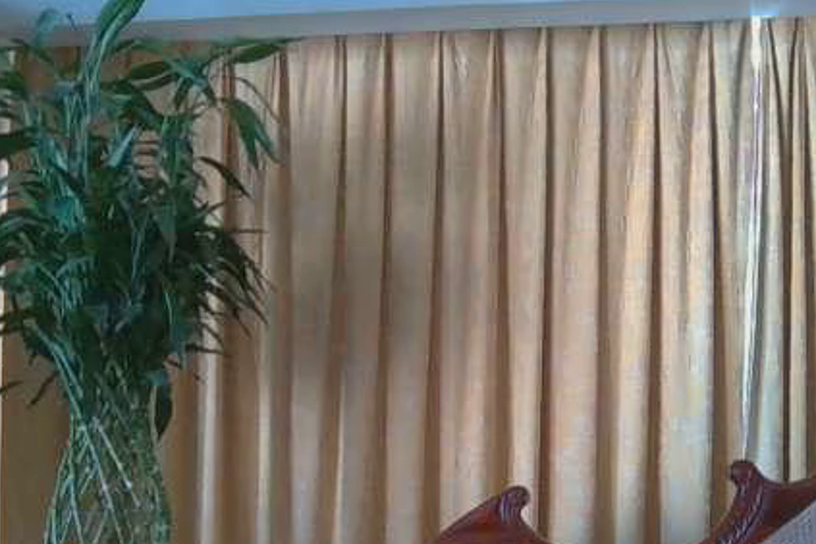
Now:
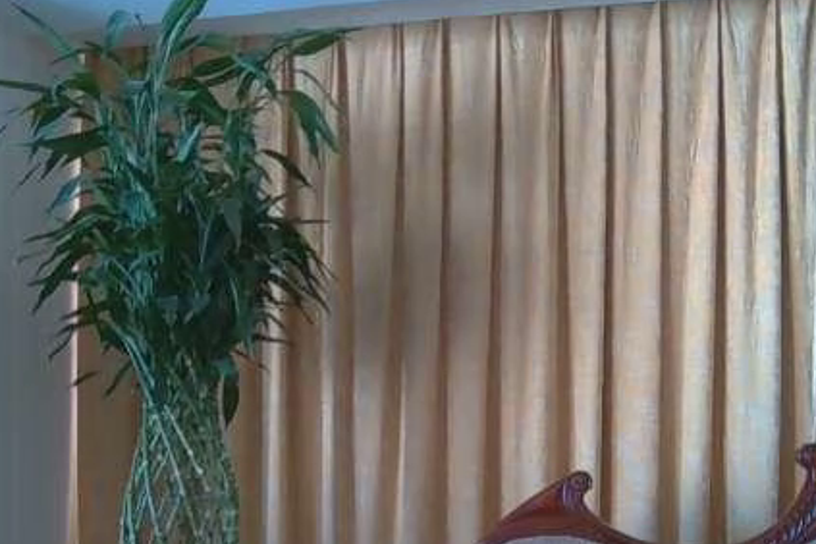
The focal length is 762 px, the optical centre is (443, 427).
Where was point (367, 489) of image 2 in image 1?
[304, 503]
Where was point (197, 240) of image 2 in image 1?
[130, 247]
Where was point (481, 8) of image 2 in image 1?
[424, 24]
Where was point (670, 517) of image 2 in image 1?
[606, 532]
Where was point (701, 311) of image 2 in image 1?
[637, 329]
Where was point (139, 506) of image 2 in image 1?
[65, 521]
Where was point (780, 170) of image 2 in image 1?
[712, 194]
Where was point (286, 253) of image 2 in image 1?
[223, 263]
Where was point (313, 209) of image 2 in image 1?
[252, 219]
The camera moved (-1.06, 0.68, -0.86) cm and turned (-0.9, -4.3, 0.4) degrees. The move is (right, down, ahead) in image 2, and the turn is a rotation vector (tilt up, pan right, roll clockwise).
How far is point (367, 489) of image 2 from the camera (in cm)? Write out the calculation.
In image 1: (304, 503)
Lens distortion: small
Corrected for the turn = (304, 503) rotated by (0.9, 4.3, -0.4) degrees = (363, 491)
Parallax in x = 363 - 367 = -4 px, too small to triangulate
Estimated depth ≈ 257.4 cm
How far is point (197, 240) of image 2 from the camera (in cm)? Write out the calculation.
In image 1: (130, 247)
Lens distortion: small
Corrected for the turn = (130, 247) rotated by (0.9, 4.3, -0.4) degrees = (193, 241)
Parallax in x = 193 - 197 = -4 px, too small to triangulate
Estimated depth ≈ 185.4 cm
